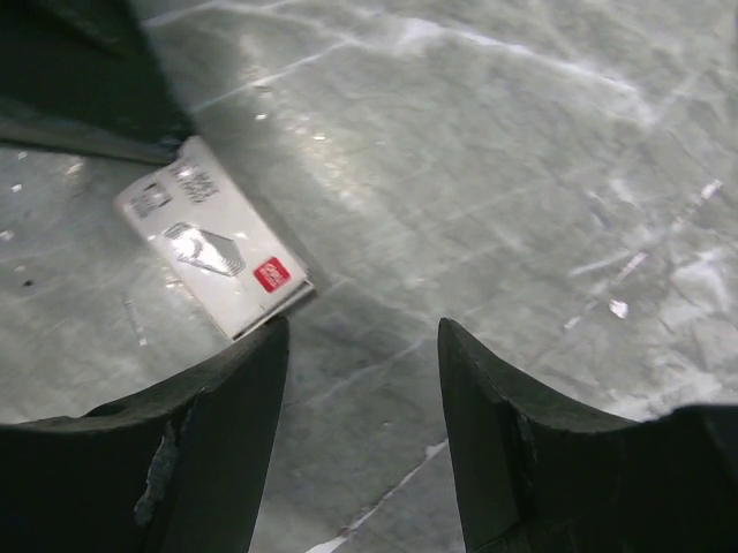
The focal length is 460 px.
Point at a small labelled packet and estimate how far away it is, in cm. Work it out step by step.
Location: (186, 207)
Opposite edges: (157, 171), (274, 314)
Size in the image = √((274 - 157)² + (314 - 171)²) = 185 px
Physical size ≈ 5.5 cm
Distance = focal length × physical size / size in the image = 460 × 5.5 / 185 = 13.7 cm
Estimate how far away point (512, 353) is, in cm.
16.1
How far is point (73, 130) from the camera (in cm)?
9.1
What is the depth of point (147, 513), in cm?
6.5
